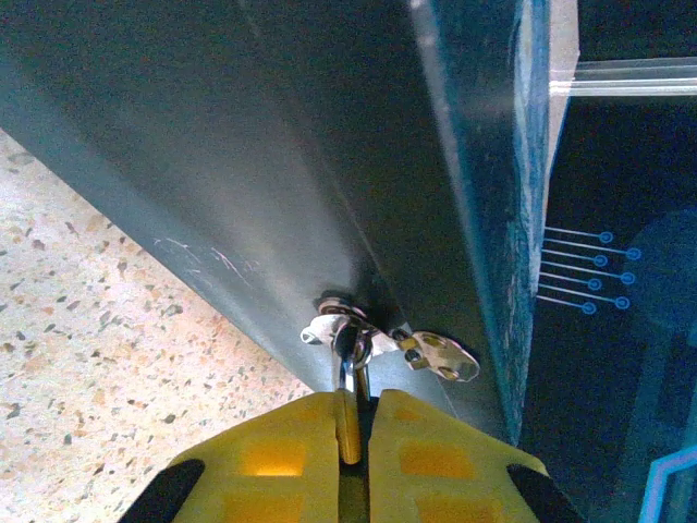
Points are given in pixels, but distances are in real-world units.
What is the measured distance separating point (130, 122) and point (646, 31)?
746 mm

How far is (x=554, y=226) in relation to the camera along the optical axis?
26.46 inches

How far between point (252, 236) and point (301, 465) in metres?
0.04

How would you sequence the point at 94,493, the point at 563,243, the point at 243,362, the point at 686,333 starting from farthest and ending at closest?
1. the point at 563,243
2. the point at 686,333
3. the point at 243,362
4. the point at 94,493

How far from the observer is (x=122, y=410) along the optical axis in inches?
4.77

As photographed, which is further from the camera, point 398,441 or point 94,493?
point 94,493

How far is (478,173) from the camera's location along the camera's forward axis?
2.00 inches

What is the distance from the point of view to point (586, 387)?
1.961ft

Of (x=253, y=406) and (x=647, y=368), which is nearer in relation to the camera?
(x=253, y=406)

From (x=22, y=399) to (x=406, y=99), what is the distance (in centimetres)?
11.2

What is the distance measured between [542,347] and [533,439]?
5.31 inches

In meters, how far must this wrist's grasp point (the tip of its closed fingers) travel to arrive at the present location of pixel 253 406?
0.09

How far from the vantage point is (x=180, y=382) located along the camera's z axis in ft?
0.45

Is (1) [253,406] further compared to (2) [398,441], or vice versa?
(1) [253,406]

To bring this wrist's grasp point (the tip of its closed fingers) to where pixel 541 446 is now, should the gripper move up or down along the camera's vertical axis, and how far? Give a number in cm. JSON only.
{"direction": "down", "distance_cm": 23.3}

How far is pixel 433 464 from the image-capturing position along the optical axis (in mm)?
71

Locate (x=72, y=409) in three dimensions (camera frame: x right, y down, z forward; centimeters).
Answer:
(-7.2, 3.9, 10.9)

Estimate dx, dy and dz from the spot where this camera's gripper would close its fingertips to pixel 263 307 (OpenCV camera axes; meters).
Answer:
(-0.023, -0.022, 0.016)

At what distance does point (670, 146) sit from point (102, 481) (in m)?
0.78

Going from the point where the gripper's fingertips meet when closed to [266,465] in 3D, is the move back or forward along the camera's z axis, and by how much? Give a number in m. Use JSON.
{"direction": "back", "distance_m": 0.023}

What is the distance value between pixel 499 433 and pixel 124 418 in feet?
0.36

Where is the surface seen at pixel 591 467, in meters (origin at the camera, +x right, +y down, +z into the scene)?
(0.332, 0.282, 0.572)

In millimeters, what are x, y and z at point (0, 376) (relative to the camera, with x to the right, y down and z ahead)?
(-78, 26, 94)

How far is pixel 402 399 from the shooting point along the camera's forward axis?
3.33 inches

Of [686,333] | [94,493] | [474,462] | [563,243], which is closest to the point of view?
[474,462]

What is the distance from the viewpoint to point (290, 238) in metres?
0.07

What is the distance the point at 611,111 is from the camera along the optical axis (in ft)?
2.22
